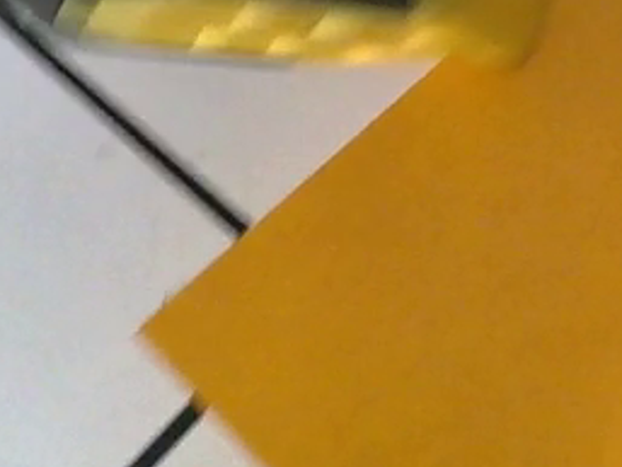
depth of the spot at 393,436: 13.6 cm.
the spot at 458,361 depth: 13.7 cm.
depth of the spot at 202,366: 13.6 cm.
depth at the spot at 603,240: 13.9 cm.
